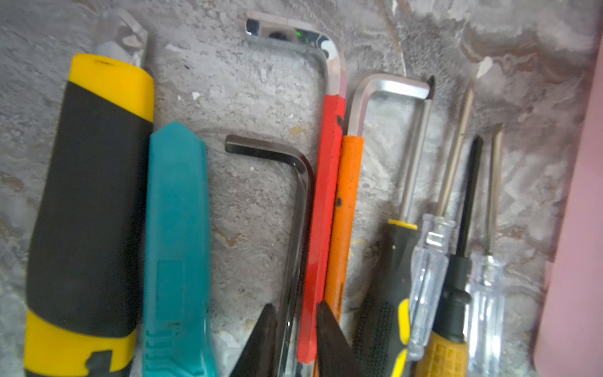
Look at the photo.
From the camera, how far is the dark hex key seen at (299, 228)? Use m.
0.111m
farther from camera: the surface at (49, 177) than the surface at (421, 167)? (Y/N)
N
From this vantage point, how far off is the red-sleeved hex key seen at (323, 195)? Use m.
0.105m
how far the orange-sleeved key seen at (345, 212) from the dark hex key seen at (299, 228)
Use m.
0.025m
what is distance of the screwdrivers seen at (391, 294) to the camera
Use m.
0.105m
